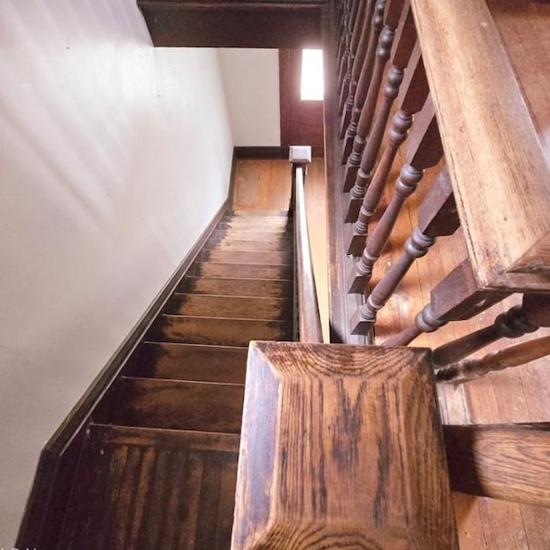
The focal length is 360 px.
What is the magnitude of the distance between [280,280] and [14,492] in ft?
5.76

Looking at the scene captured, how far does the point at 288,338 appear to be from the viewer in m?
1.88

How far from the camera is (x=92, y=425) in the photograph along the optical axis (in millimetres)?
1314

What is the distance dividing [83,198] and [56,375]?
1.93ft

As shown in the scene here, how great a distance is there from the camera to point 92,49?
4.12 feet

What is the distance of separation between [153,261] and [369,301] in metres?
1.39

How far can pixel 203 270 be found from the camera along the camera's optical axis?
2.79 metres

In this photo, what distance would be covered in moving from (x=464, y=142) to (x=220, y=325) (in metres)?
1.70

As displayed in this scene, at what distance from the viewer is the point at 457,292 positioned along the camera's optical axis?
538mm

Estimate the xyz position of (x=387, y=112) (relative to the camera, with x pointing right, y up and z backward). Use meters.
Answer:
(0.29, 0.41, -0.91)

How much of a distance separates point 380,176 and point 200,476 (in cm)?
114

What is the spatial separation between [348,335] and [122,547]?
0.98m

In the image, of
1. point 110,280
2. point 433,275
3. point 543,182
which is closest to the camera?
point 543,182

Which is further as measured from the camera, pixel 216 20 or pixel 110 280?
pixel 216 20

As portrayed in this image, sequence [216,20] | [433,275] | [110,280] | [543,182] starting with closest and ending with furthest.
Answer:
[543,182], [433,275], [110,280], [216,20]

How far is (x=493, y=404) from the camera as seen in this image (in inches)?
38.8

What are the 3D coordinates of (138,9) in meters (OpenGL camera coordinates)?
(-0.71, 1.38, -1.87)

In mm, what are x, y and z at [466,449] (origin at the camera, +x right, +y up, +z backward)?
(191, -174, -353)

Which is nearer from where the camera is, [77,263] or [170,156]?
[77,263]

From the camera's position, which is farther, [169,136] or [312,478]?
[169,136]

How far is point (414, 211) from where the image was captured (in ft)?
4.30

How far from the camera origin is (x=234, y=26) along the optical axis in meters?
2.21

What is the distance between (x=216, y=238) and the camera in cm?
359
